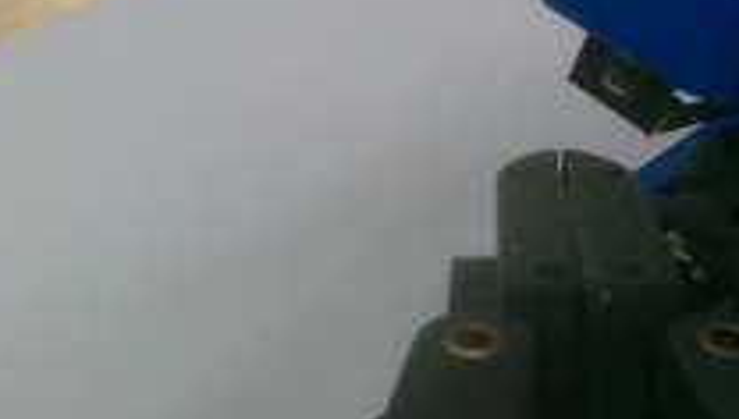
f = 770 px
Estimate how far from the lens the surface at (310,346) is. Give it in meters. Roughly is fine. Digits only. 0.16
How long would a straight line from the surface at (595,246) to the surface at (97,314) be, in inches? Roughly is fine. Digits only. 5
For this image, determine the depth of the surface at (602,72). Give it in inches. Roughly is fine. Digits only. 3
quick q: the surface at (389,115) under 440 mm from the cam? Yes
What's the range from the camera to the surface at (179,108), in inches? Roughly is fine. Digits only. 8
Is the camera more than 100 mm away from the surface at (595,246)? No
